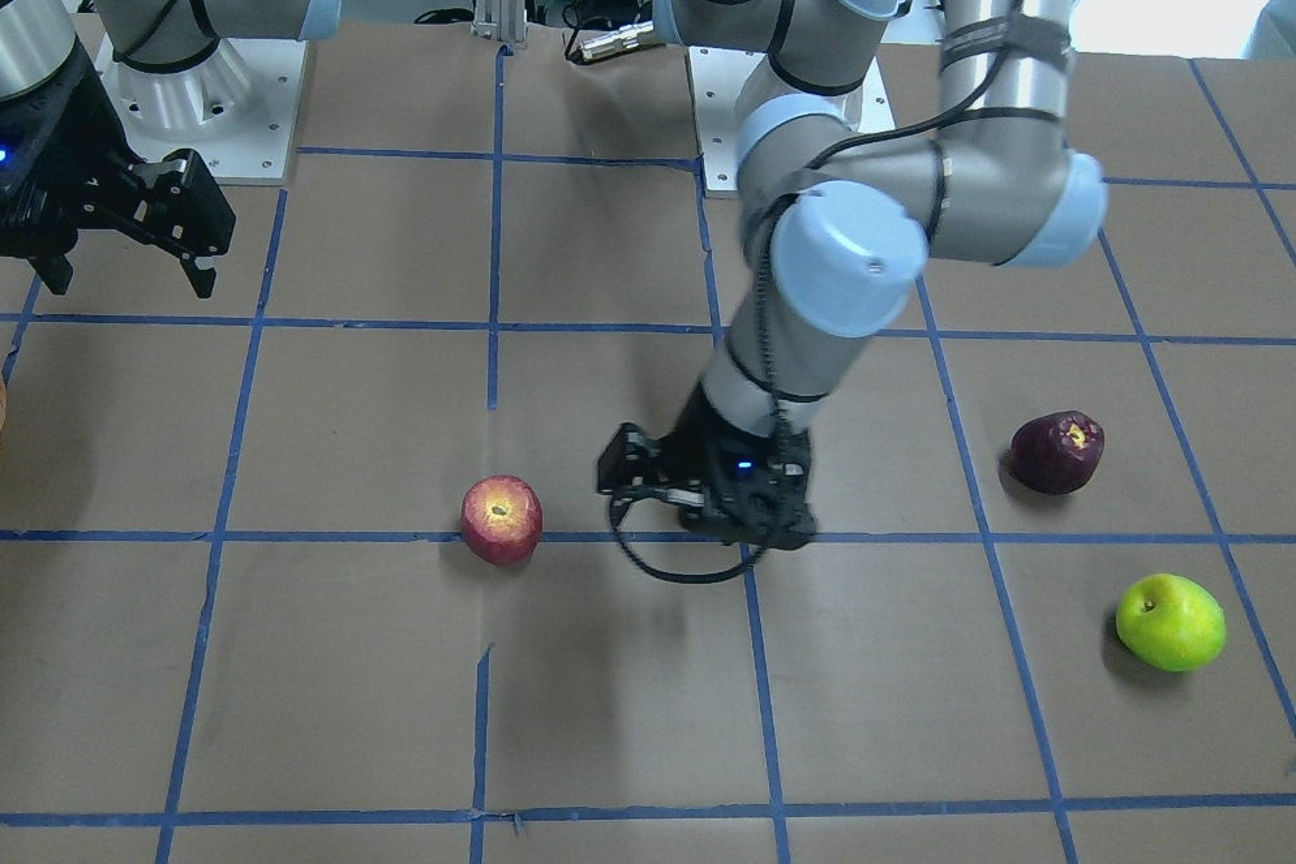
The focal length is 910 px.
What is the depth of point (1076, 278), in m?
1.04
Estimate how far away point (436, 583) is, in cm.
82.8
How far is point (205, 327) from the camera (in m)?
0.95
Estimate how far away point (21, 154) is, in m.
0.41
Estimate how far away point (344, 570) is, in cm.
83.1
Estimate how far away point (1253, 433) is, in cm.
94.8
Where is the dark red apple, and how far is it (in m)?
(1051, 454), 0.850 m
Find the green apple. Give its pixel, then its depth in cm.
(1171, 622), 76.8 cm
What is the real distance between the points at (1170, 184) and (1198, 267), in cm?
13.7
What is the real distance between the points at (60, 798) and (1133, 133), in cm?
138.1
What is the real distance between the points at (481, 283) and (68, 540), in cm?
47.4
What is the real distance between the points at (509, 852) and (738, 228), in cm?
69.2
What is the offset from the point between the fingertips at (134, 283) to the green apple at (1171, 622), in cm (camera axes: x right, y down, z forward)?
78.6, 26.2, 19.1
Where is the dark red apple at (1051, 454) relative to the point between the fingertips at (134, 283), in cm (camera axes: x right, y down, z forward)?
72.9, 12.4, 27.3
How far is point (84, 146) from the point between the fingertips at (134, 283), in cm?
13.9
